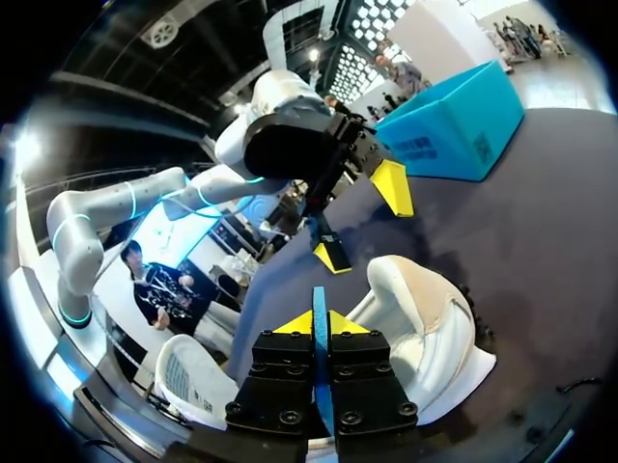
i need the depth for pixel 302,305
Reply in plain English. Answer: The depth of pixel 302,305 is 38.0 centimeters.
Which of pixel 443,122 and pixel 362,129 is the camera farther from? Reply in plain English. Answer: In terms of distance to the camera, between pixel 443,122 and pixel 362,129 the larger belongs to pixel 443,122.
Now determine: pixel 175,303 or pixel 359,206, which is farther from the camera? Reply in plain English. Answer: Between pixel 359,206 and pixel 175,303, the one that lies farther from the camera is pixel 175,303.
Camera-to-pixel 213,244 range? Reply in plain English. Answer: Relative to the camera, pixel 213,244 sits at a depth of 371.1 centimeters.
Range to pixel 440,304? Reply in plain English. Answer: From the look of it, pixel 440,304 is 7.8 centimeters from the camera.
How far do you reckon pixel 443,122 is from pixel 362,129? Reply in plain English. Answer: In the real scene, pixel 443,122 and pixel 362,129 are separated by 17.4 centimeters, point to point.
